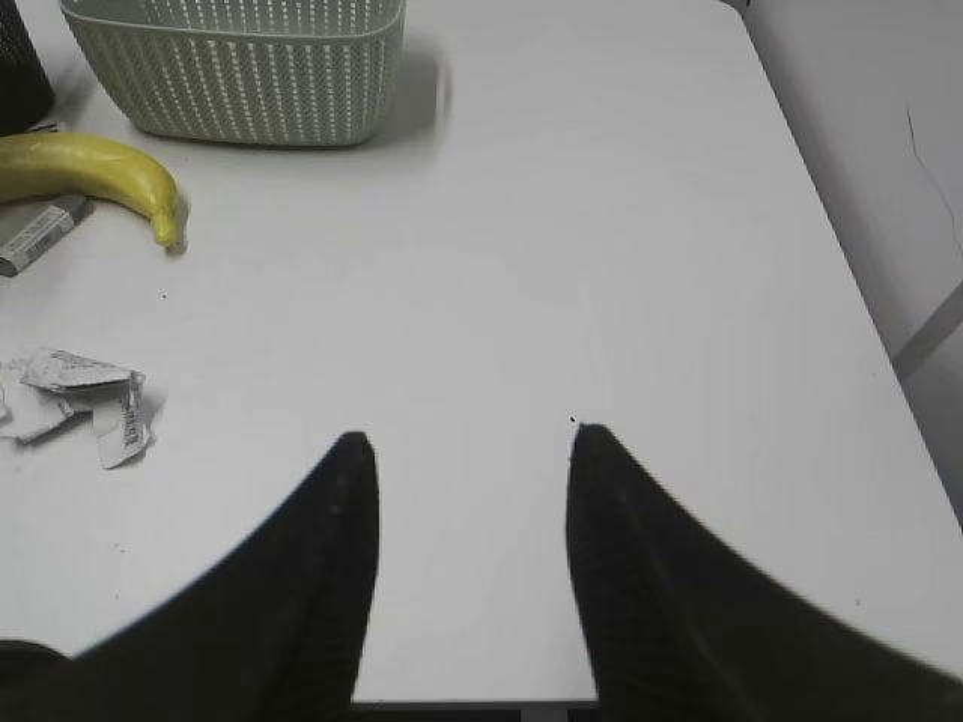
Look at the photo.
Operator: How much more must the gripper move forward for its fingers to be level with the basket @ 229,71, in centimetres? Number only.
Robot: 38.0
Operator: what correction lines the end effector up with the basket @ 229,71? horizontal and vertical
Give it in centimetres. Number only. Count right and up as positive.
Robot: [-14.3, 3.1]
Operator: Estimate the straight-line distance from the gripper tips to the banana @ 41,164. Give it in centimetres. Number only.
Robot: 44.1
